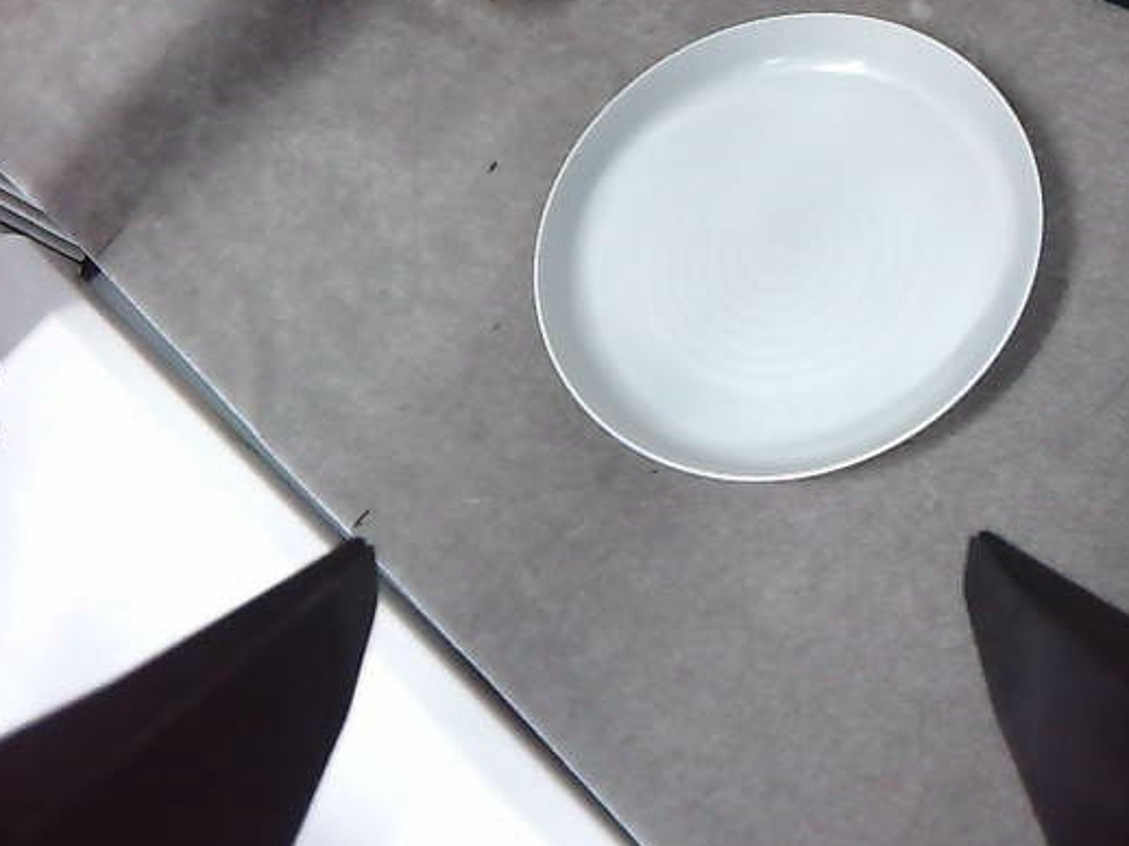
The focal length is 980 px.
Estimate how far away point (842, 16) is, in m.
0.37
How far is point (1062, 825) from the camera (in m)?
0.10
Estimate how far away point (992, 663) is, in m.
0.11
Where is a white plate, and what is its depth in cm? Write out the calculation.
Position in the image: (792, 230)
Opposite edges: (555, 363), (1021, 130)
Apparent size = √((1021 - 555)² + (363 - 130)²) = 521 px
Real size ≈ 18.3 cm
Depth = focal length × real size / apparent size = 980 × 18.3 / 521 = 34.4 cm
